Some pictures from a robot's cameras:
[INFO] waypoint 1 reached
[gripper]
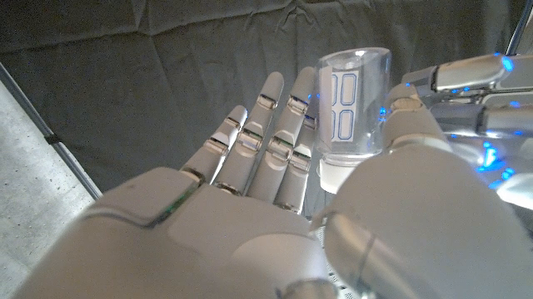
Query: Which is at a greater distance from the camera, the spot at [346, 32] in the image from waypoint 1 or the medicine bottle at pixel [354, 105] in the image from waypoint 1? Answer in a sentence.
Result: It's the spot at [346, 32] in the image from waypoint 1.
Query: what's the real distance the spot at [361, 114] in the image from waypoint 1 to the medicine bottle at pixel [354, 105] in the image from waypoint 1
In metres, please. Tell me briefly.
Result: Looks like 0.007 m.
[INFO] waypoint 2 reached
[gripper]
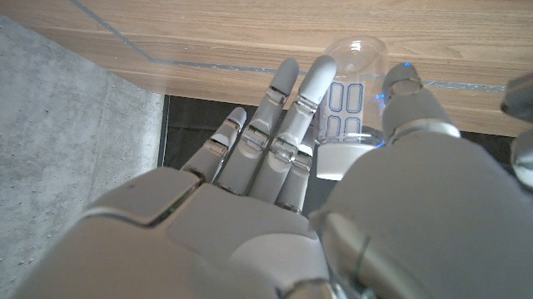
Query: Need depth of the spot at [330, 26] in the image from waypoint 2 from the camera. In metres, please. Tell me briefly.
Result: Around 0.255 m.
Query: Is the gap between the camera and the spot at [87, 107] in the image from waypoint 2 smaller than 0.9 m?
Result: Yes.
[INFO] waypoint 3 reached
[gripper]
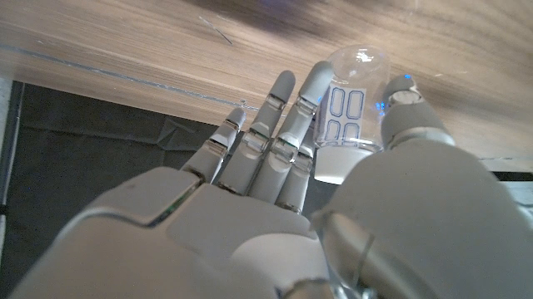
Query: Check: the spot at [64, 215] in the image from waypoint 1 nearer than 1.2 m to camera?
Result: Yes.
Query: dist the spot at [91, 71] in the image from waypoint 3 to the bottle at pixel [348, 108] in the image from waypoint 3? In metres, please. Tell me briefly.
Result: 0.447 m
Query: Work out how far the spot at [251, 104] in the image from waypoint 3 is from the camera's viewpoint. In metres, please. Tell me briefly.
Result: Somewhere near 0.365 m.
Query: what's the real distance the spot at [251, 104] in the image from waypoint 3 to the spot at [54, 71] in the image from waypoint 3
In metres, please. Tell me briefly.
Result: Just about 0.403 m.
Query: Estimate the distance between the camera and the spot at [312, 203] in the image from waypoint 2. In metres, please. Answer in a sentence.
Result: I'd say 0.626 m.
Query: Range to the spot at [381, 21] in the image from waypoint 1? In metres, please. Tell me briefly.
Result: Roughly 0.560 m from the viewpoint.
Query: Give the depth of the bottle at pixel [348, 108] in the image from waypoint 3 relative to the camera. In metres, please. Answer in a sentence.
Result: It's 0.111 m away.
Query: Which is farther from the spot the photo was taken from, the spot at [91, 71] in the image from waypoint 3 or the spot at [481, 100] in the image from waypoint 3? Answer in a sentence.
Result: The spot at [91, 71] in the image from waypoint 3 lies farther out.
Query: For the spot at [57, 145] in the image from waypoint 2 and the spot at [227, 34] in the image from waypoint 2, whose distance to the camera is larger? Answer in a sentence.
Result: I think the spot at [57, 145] in the image from waypoint 2.
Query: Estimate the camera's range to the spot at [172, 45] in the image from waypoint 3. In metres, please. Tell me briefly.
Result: Estimated at 0.217 m.
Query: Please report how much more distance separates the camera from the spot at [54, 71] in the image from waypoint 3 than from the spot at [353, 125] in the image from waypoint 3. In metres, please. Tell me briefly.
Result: Just about 0.263 m.
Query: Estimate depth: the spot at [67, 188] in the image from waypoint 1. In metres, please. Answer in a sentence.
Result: It's about 0.645 m away.
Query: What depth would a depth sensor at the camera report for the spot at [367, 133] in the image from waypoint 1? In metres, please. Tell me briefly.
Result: 0.110 m.
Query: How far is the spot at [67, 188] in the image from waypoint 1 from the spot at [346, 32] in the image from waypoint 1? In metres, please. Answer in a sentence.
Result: My estimate is 1.035 m.
